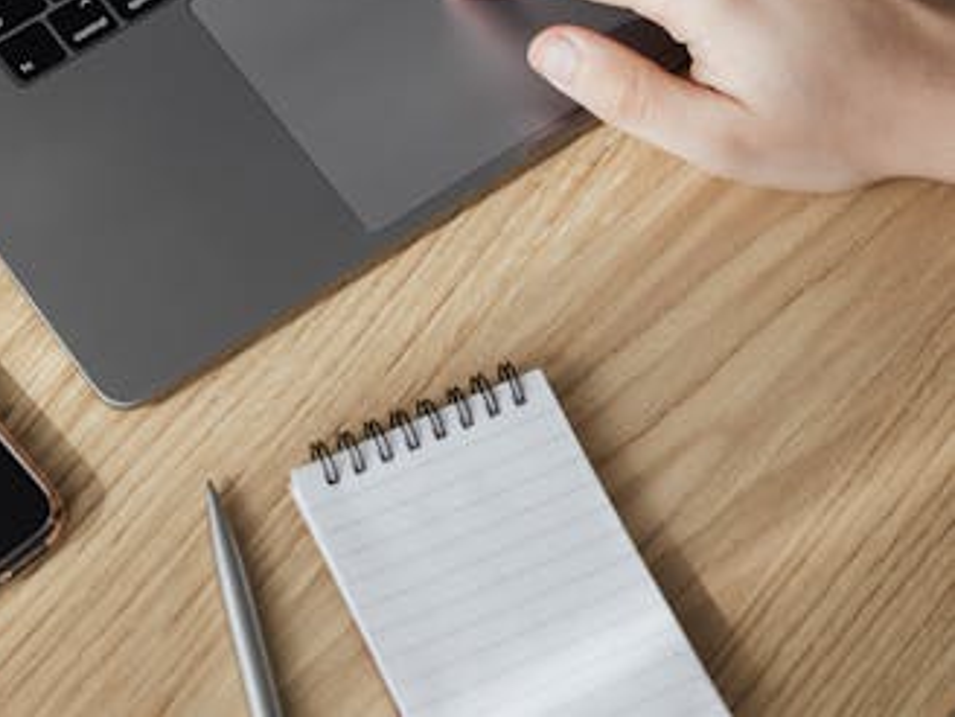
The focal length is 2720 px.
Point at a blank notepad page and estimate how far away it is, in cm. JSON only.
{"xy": [496, 572], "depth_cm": 81.2}
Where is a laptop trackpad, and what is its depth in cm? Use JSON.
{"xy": [403, 33], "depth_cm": 88.1}
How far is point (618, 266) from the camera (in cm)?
86.3
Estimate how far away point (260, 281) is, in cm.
84.5
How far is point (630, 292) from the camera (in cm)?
85.8
